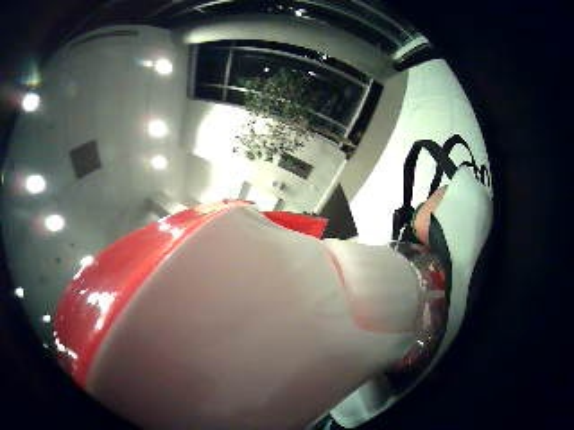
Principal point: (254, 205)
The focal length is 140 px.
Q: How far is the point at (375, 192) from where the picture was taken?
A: 0.421 m from the camera.
